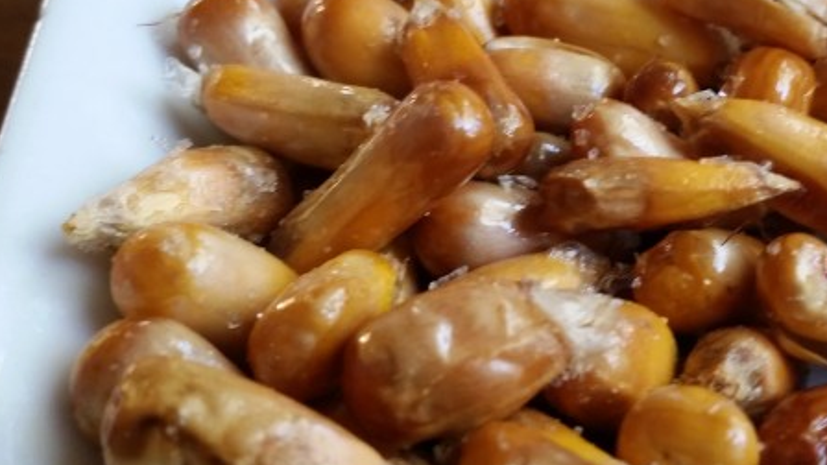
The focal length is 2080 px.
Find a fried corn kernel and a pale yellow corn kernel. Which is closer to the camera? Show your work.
Fried corn kernel: at (250, 460), depth ≈ 12.5 cm
Pale yellow corn kernel: at (652, 192), depth ≈ 14.8 cm
Comparison: 12.5 < 14.8
Closer: fried corn kernel
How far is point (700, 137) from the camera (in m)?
0.155
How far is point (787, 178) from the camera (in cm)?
15.2
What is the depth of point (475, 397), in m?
0.132
